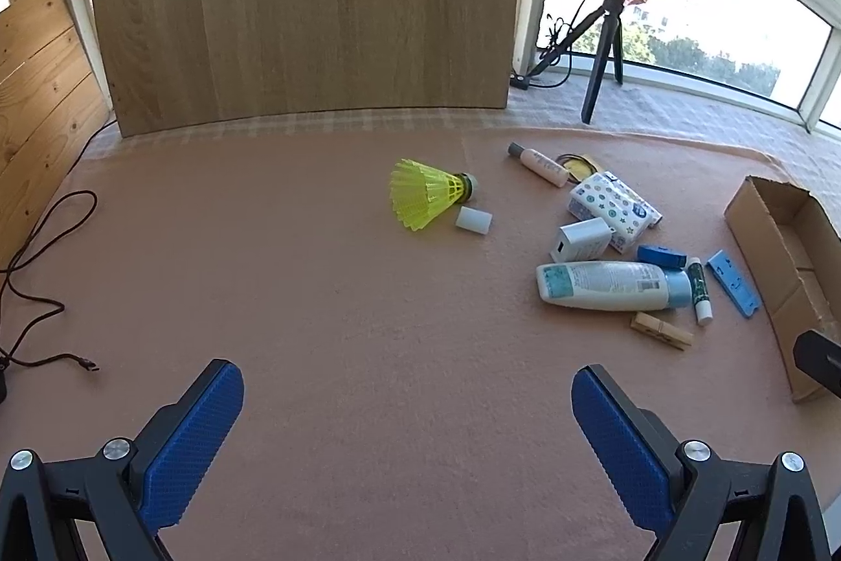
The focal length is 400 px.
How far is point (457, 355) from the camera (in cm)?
28.6
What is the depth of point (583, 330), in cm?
29.9
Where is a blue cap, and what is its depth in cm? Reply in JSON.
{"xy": [678, 285], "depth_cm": 29.6}
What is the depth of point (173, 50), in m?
0.421
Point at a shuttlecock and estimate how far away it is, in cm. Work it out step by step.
Location: (423, 192)
Endpoints: (422, 227), (436, 169)
Span in pixels = sqrt((436 - 422)^2 + (227 - 169)^2) = 60 px
Actual span: about 5.3 cm
Depth = focal length * actual span / span in pixels = 400 * 5.3 / 60 = 35.3 cm
